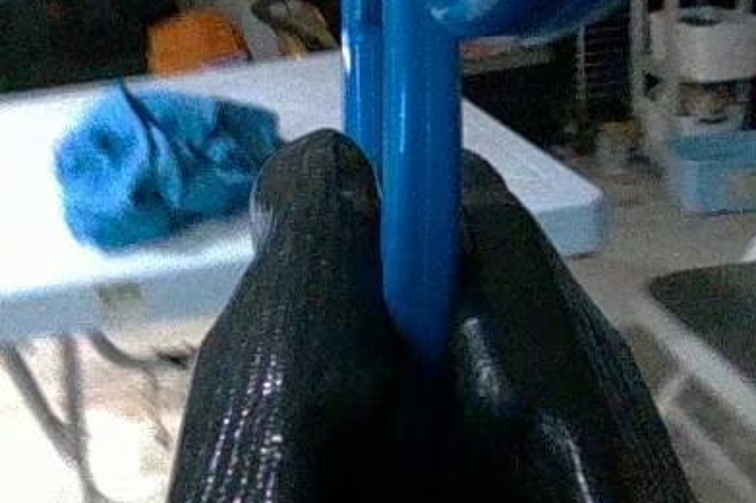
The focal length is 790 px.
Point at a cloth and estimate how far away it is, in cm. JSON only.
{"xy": [155, 161], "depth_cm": 63.6}
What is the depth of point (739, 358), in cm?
88.6
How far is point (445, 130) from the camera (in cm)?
6.3
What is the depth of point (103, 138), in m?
0.696
